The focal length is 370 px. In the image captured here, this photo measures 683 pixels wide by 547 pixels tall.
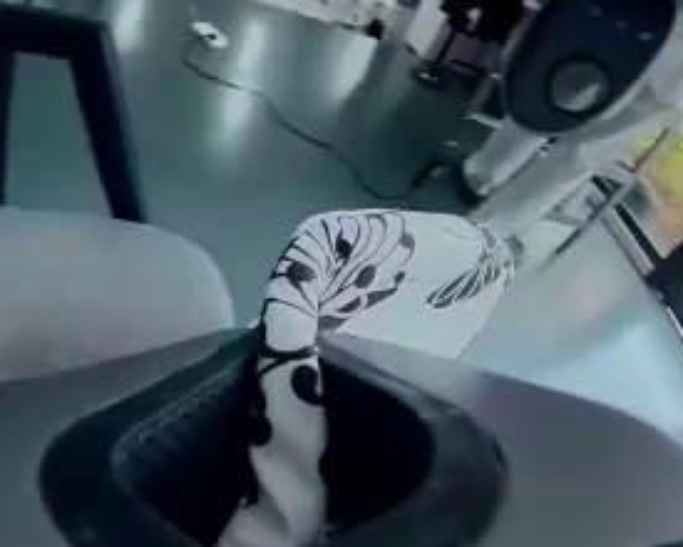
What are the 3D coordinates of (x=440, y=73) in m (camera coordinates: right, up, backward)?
(0.792, 1.440, -2.510)

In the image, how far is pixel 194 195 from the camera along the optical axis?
96.5cm

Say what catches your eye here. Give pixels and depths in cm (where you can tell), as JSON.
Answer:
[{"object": "cushion", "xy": [373, 259]}, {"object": "seat", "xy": [1, 287]}, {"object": "black armrest", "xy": [40, 88], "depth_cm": 92.1}]

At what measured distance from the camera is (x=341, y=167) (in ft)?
4.269

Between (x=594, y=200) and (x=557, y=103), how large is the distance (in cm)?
167.5

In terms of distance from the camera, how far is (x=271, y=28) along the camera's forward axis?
6.295ft

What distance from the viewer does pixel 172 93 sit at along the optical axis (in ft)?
3.849

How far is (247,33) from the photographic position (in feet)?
5.730

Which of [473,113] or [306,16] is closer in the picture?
[473,113]

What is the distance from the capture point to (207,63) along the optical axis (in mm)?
1383

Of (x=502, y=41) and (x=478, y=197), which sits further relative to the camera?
(x=502, y=41)

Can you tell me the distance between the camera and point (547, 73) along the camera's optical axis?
758 mm

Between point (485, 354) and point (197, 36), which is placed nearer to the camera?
point (485, 354)

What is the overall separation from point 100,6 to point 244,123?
1.229 metres

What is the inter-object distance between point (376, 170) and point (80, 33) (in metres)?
1.263

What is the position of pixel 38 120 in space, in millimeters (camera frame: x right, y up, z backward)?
(-932, 408, -861)

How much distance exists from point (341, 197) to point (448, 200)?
0.497 meters

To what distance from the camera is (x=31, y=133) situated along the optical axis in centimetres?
83.3
